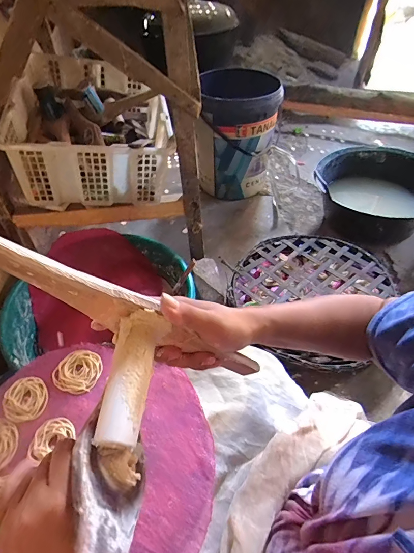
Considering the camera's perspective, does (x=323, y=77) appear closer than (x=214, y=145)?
No

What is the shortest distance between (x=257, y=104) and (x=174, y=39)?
0.54 metres

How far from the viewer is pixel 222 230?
1.19 meters

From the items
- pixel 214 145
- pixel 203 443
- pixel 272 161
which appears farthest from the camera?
pixel 272 161

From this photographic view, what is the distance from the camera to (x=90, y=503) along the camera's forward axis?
0.21 m

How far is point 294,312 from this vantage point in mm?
381

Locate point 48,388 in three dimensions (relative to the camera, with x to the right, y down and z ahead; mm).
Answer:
(-258, 181, 540)

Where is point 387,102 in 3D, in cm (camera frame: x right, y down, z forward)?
(96.9, -93.0, 178.3)

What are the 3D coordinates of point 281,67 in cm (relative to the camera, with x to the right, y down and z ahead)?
(48.5, -136.8, 218.1)

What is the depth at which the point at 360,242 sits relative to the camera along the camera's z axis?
48.75 inches

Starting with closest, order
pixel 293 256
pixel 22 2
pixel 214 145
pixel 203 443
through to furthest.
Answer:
pixel 203 443, pixel 22 2, pixel 293 256, pixel 214 145

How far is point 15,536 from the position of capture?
0.22 m

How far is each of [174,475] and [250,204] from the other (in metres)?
1.04

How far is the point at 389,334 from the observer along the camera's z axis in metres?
0.37

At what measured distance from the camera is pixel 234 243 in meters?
1.15

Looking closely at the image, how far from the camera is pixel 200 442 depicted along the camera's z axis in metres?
0.47

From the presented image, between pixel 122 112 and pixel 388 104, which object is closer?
pixel 122 112

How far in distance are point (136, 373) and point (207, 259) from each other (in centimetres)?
67.2

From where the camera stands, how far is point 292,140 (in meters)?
1.66

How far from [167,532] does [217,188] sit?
1136mm

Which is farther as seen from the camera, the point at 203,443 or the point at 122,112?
the point at 122,112

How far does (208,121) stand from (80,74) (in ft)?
1.36

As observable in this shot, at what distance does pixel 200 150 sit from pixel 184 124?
21.63 inches
